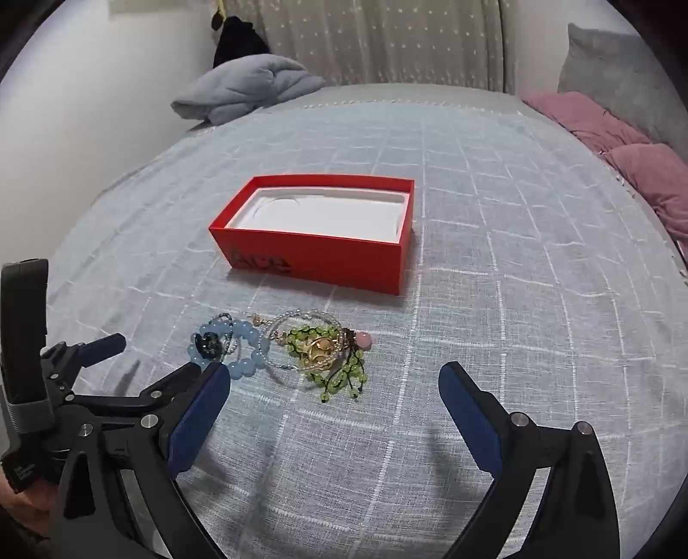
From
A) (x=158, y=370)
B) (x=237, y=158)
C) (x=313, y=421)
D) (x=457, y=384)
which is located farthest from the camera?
(x=237, y=158)

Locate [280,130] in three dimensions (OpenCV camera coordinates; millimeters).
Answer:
(-153, -437, 616)

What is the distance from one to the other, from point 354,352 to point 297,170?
343 millimetres

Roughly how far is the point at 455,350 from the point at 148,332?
1.003 feet

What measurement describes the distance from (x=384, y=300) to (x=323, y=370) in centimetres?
8.0

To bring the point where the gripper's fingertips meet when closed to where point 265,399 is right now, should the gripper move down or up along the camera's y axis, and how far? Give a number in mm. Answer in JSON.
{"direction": "down", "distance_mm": 45}

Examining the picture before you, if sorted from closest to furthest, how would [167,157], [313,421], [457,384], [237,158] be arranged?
[457,384] → [313,421] → [237,158] → [167,157]

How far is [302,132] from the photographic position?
56.5 cm

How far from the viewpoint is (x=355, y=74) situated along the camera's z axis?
1.682m

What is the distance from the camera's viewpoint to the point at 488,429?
66 millimetres

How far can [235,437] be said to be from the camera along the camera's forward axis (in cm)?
16.2

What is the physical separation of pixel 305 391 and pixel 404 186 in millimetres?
207

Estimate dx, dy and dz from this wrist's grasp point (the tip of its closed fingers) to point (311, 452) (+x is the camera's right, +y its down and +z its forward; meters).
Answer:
(-0.018, 0.071, 0.023)

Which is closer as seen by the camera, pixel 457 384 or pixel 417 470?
pixel 457 384

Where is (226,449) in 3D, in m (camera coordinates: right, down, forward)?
(-0.080, 0.116, 0.157)

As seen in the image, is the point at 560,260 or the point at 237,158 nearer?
the point at 560,260

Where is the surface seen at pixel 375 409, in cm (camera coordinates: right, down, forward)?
(2.6, 8.1, 16.7)

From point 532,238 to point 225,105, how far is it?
124.0cm

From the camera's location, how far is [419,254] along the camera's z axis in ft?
0.824

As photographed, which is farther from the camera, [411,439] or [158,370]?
[158,370]

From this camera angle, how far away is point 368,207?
251 mm

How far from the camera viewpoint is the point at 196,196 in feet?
1.411

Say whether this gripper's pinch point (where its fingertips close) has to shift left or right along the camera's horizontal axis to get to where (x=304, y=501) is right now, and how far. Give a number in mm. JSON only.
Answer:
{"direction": "left", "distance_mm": 22}

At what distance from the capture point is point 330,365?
0.191 meters

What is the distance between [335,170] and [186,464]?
41.4cm

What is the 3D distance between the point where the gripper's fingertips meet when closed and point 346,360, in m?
0.067

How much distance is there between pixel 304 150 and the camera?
18.61 inches
